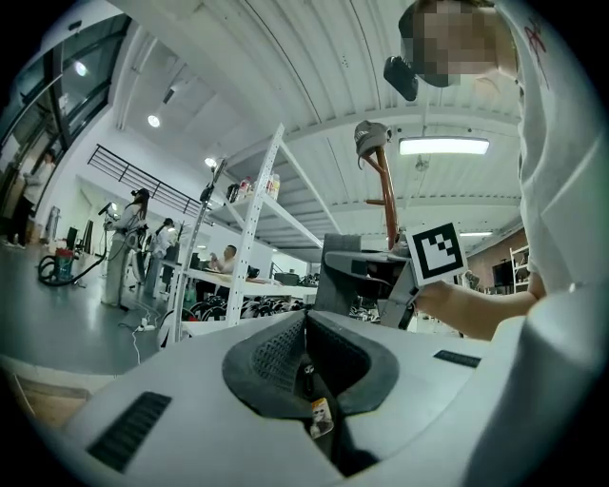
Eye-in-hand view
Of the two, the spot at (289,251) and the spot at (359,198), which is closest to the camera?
the spot at (289,251)
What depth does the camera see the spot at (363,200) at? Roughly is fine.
2.9 m
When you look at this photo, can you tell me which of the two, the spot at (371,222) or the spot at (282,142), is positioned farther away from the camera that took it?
the spot at (371,222)
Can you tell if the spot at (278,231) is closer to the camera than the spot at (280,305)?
yes
